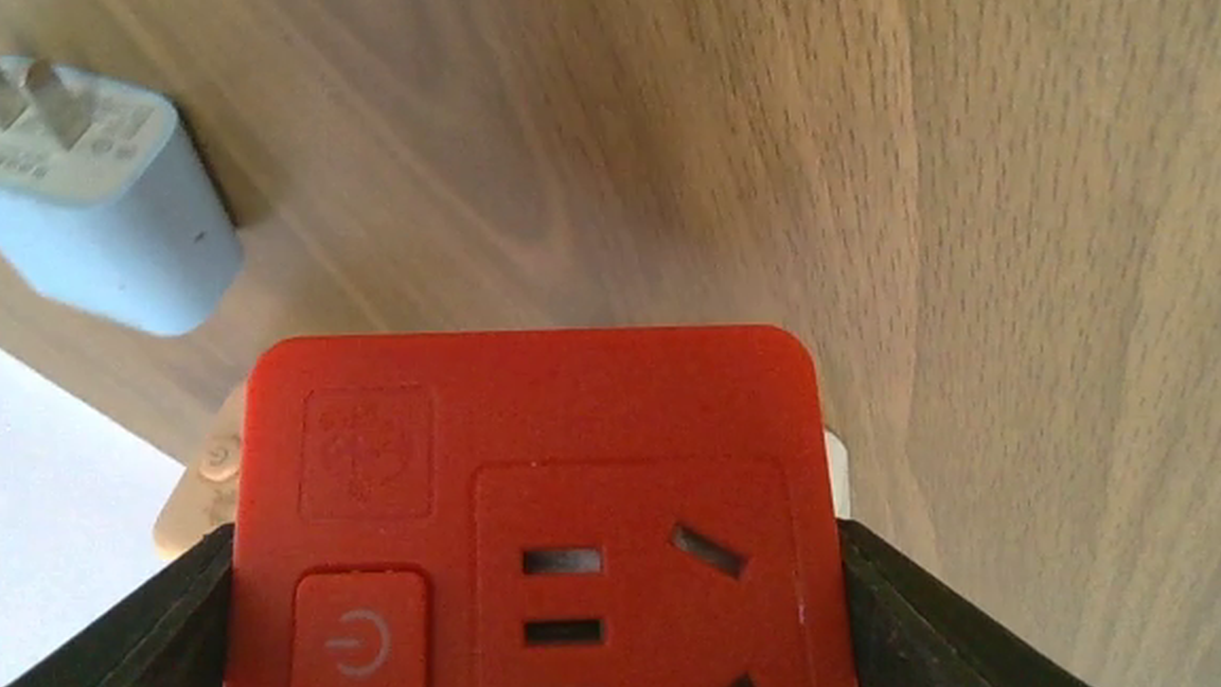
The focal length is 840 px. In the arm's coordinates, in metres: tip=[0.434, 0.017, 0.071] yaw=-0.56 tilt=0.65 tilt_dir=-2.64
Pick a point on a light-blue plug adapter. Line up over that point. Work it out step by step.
Light-blue plug adapter: at (90, 189)
Where the gripper would land: (674, 202)
Gap right in the picture ≈ -0.090 m
Gap up in the picture ≈ -0.006 m
Picture right, in the arm's axes = (cos(yaw), sin(yaw)) = (cos(-0.56), sin(-0.56)) = (0.847, -0.531)
Picture up, in the arm's axes = (-sin(yaw), cos(yaw)) = (0.531, 0.847)
Move = gap right * picture right + gap up * picture up = -0.090 * (0.847, -0.531) + (-0.006) * (0.531, 0.847) = (-0.079, 0.043) m
New position = tip + move = (0.434, 0.017) + (-0.079, 0.043) = (0.355, 0.060) m
Length of the move = sqrt((-0.079)^2 + 0.043^2) = 0.090 m
Lined up already (within 0.02 m)? 0.090 >= 0.02, so no
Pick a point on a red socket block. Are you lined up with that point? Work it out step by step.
Red socket block: at (533, 560)
Where the gripper would land: (674, 202)
Gap right in the picture ≈ 0.000 m
Gap up in the picture ≈ 0.021 m (measured parallel to the ground, though from here the point appears below the landing spot)
Picture right, in the arm's axes = (cos(yaw), sin(yaw)) = (cos(-0.56), sin(-0.56)) = (0.847, -0.531)
Picture up, in the arm's axes = (-sin(yaw), cos(yaw)) = (0.531, 0.847)
Move = gap right * picture right + gap up * picture up = 0.000 * (0.847, -0.531) + 0.021 * (0.531, 0.847) = (0.011, 0.018) m
New position = tip + move = (0.434, 0.017) + (0.011, 0.018) = (0.445, 0.035) m
Length of the move = sqrt(0.011^2 + 0.018^2) = 0.021 m
Lined up (within 0.02 m)? 0.021 >= 0.02, so no
